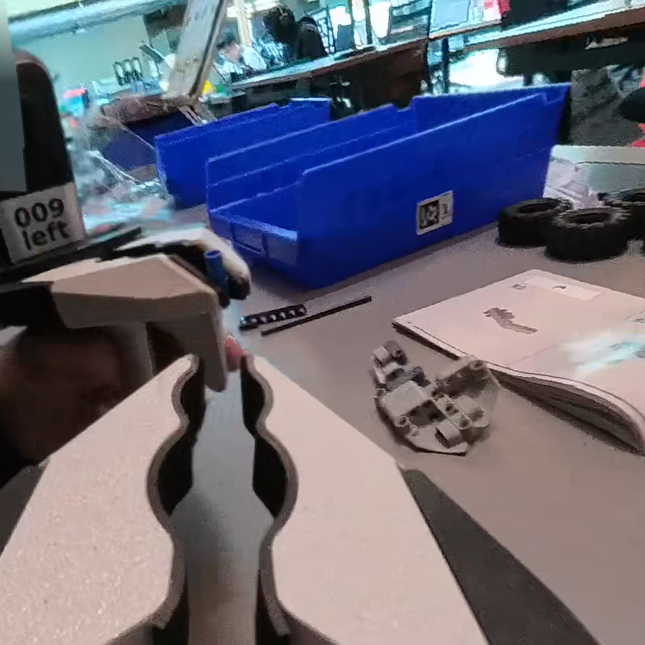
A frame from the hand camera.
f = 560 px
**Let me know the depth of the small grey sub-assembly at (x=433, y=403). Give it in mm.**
Estimated at 308 mm.

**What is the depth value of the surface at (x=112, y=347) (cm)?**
Roughly 18.4 cm from the viewpoint.

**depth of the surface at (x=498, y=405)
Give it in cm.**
About 32.1 cm from the camera.

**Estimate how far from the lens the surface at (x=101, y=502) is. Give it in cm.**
Looks like 7.9 cm.

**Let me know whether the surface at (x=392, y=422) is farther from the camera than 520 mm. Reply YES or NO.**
NO.

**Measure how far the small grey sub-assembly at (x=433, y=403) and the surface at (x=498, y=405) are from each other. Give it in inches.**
Estimated: 1.5 in.

